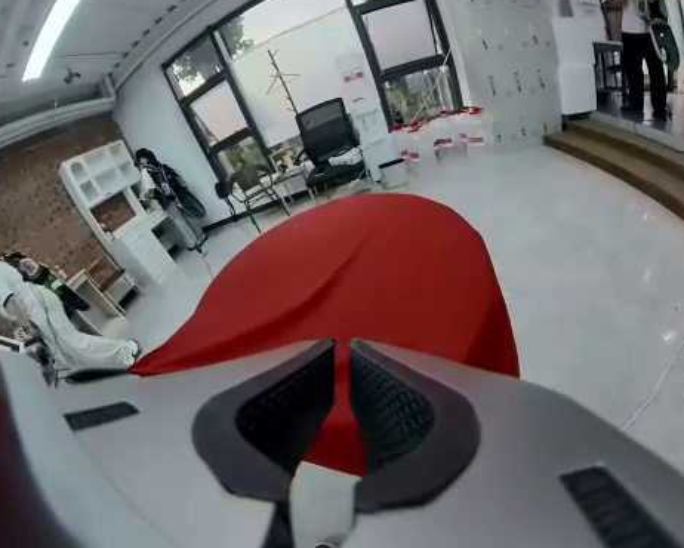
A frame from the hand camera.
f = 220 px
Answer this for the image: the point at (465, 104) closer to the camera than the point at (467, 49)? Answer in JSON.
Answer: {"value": false}
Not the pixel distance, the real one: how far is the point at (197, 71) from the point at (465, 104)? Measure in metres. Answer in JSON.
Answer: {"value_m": 3.40}
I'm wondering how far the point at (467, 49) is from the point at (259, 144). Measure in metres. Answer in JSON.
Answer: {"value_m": 2.62}
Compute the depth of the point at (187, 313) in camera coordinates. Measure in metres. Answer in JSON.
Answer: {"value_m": 1.62}
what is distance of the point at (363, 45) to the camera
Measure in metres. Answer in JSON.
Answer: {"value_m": 1.66}
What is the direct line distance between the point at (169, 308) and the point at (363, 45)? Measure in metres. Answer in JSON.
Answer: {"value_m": 3.35}
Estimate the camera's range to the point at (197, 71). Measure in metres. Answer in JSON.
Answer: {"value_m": 1.86}
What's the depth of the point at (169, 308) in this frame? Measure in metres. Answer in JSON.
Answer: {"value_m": 1.78}
